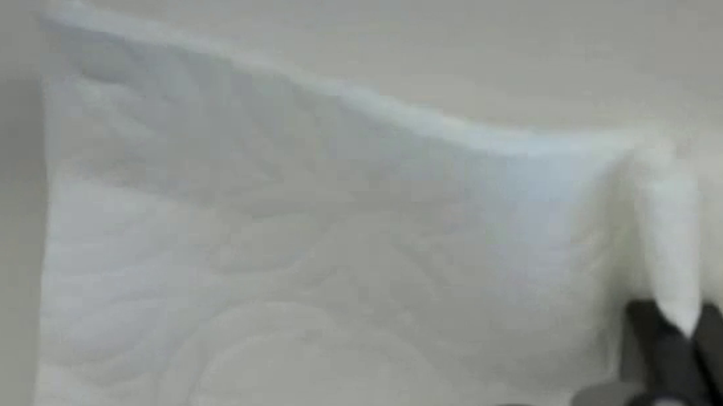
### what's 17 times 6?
102

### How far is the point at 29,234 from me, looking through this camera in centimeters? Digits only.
20.2

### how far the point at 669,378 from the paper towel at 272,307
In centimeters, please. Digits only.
7.8

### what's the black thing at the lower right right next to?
It's right next to the right-hand edge of the white embossed sheet.

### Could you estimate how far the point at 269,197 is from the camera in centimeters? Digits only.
18.0

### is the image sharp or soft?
It's soft and somewhat blurry, with little fine detail.

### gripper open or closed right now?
It looks closed, pinching a bunched-up bit of the white sheet.

